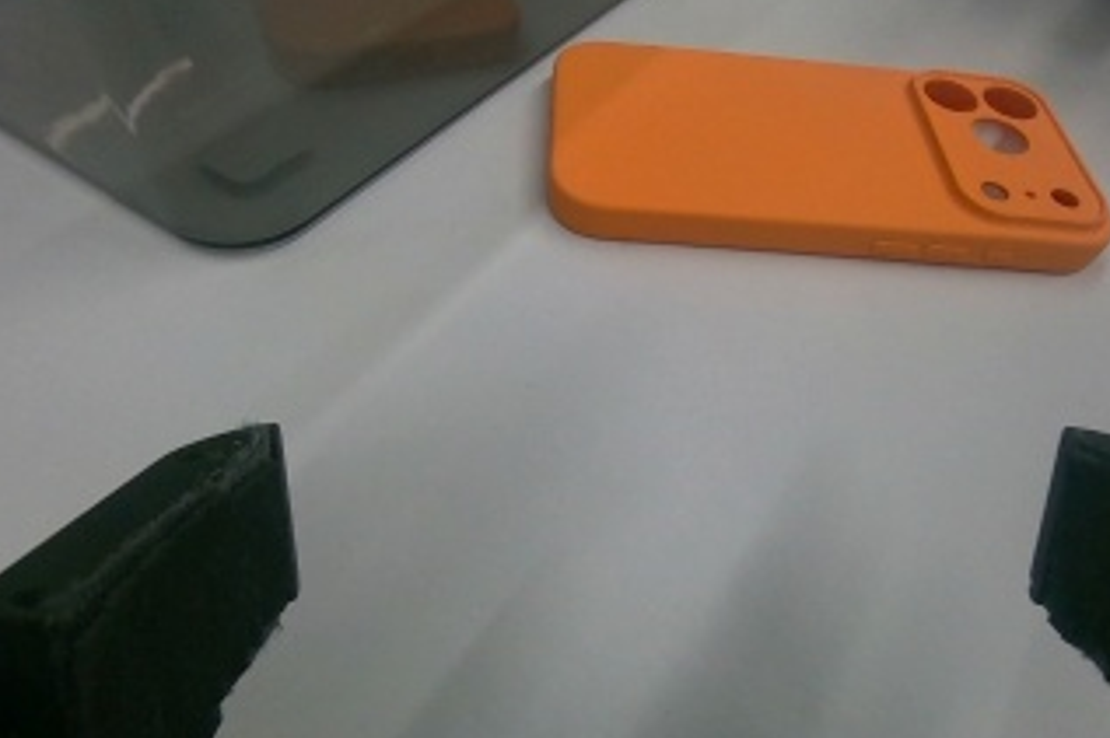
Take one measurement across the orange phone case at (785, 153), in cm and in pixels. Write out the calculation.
Real span ~ 14.9 cm
Opposite edges: (553, 136), (1091, 177)
Span in the image = sqrt((1091 - 553)**2 + (177 - 136)**2) = 540 px
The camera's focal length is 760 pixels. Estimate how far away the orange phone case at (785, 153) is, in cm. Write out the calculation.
Depth = focal length * real span / span in the image = 760 * 14.9 / 540 = 21.0 cm
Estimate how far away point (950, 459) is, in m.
0.169
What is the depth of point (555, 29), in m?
0.248
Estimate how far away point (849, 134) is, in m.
0.213
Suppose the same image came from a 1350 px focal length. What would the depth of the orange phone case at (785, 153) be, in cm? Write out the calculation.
Depth = focal length * real span / span in the image = 1350 * 14.9 / 540 = 37.2 cm
